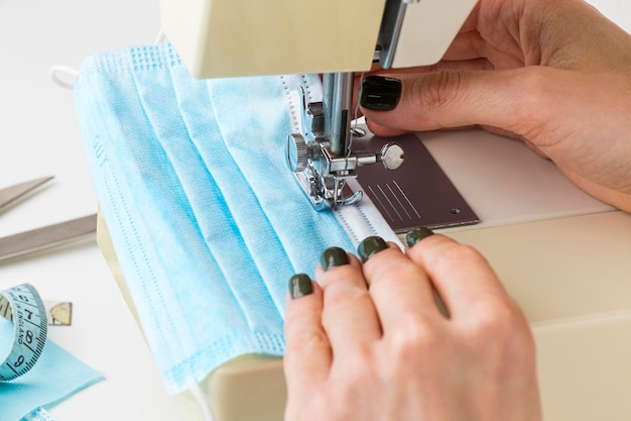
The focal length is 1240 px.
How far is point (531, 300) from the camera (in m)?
0.559
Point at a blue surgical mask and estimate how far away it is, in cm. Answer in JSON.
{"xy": [205, 204], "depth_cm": 56.8}
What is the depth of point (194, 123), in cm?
61.0
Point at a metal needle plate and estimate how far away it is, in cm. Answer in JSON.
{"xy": [411, 188], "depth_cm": 62.2}
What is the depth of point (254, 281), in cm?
54.0
